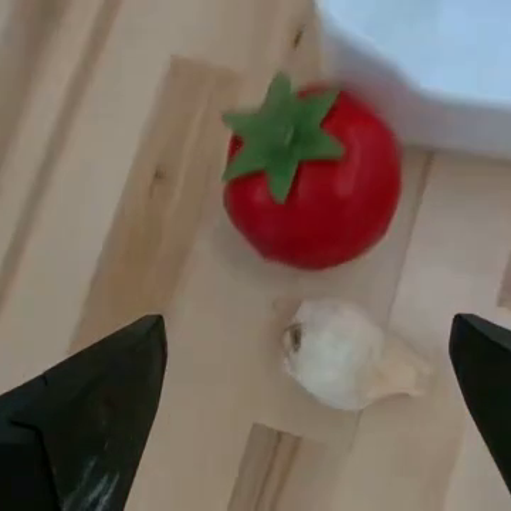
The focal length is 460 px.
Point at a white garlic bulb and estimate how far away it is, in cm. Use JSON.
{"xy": [351, 354], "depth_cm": 16.6}
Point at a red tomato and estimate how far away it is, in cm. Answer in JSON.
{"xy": [312, 173], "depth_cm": 14.8}
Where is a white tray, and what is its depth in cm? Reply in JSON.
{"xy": [488, 85], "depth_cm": 21.0}
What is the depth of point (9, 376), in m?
0.208
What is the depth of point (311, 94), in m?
0.153
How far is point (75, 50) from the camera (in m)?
0.225
